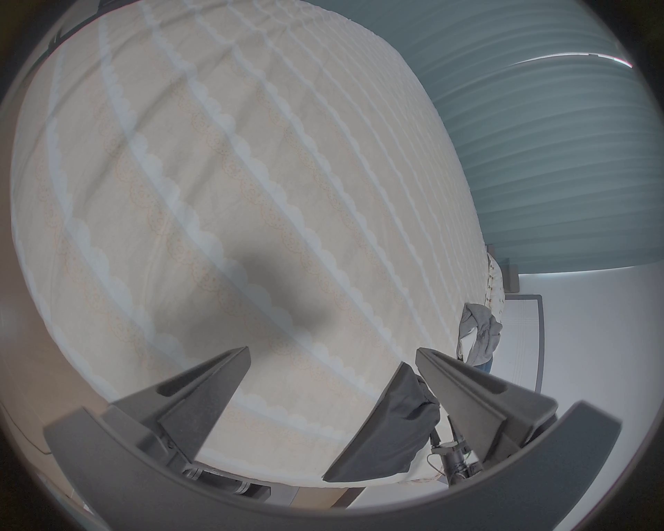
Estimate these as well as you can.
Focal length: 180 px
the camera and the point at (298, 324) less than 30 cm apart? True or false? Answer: True.
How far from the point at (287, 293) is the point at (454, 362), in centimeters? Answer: Roughly 13.7 cm.
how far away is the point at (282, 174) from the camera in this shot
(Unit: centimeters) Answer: Roughly 16.3 cm.
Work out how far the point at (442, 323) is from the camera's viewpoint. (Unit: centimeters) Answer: Roughly 39.9 cm.
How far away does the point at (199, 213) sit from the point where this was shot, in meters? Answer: Roughly 0.118 m.
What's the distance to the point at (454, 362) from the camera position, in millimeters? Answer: Roughly 63 mm.
